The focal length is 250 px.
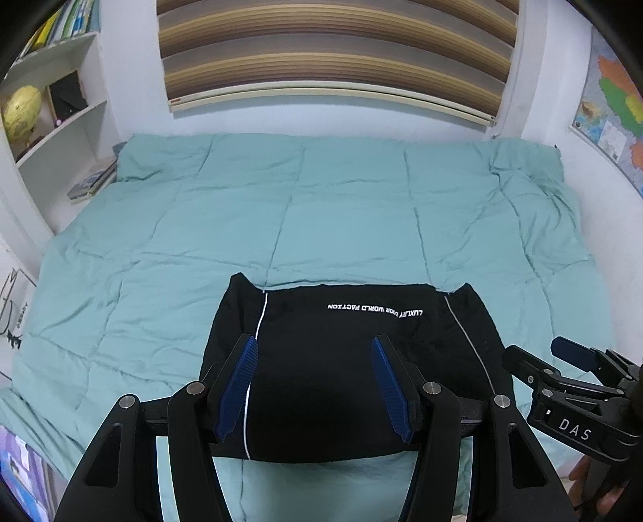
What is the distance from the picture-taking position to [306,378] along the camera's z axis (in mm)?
380

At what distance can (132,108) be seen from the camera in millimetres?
653

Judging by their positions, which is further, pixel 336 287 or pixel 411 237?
pixel 411 237

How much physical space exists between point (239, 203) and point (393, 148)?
0.578 m

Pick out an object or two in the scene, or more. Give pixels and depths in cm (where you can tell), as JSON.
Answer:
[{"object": "teal quilt", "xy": [281, 225], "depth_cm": 64.0}, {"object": "striped blind", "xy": [334, 52]}, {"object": "map", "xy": [615, 113]}, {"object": "black garment", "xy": [342, 361], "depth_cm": 39.4}, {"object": "yellow globe", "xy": [22, 111]}]

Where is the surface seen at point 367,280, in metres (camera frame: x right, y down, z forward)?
(0.118, 0.020, 0.560)

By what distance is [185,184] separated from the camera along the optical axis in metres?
0.710

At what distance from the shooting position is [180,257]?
53.6 cm

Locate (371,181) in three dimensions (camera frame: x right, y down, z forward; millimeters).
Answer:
(180, -297, 762)

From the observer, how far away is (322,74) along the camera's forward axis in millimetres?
671

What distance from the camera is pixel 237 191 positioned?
2.232 ft

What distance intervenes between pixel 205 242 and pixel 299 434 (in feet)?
1.557

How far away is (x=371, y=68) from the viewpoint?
25.27 inches

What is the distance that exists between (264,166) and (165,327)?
0.588 m

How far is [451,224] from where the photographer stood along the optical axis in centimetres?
65.2

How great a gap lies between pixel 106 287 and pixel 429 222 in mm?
910

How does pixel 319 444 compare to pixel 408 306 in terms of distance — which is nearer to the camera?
pixel 319 444

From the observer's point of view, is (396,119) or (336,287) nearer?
(336,287)
